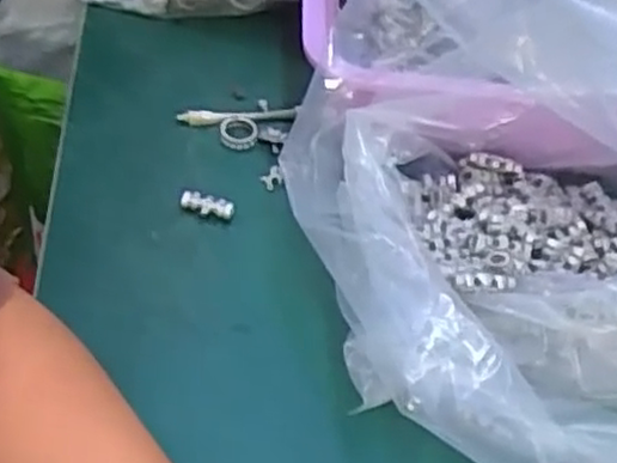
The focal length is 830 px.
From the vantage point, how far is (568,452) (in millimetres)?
355

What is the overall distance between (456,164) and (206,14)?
21.0cm

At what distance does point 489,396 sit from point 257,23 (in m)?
0.326

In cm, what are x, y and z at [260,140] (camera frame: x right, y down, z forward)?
(-3.0, -5.5, 51.3)

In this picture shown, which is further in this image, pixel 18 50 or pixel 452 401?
pixel 18 50

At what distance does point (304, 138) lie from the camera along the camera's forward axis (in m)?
0.443

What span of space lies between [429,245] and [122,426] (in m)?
0.181

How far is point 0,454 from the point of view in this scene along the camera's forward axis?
293 millimetres

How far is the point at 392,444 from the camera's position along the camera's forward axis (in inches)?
16.20

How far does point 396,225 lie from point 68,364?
161 millimetres

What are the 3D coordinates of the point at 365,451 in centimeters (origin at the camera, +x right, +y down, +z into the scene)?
(2.9, 11.1, 41.4)

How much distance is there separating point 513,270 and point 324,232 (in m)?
0.093

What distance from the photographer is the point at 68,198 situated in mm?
466

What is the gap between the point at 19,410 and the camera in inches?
11.93

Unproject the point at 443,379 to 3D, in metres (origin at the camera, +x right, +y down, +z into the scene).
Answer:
(0.058, 0.064, 0.360)

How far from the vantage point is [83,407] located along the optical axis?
0.314 metres

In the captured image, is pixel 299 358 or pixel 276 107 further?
pixel 276 107

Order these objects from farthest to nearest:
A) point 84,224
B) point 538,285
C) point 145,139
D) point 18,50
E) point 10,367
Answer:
point 18,50, point 145,139, point 84,224, point 538,285, point 10,367

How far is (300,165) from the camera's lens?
1.419 feet

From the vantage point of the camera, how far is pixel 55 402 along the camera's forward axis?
310 mm

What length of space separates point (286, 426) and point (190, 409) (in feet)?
0.166

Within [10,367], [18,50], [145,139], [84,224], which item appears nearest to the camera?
[10,367]

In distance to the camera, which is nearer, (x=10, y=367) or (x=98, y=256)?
(x=10, y=367)
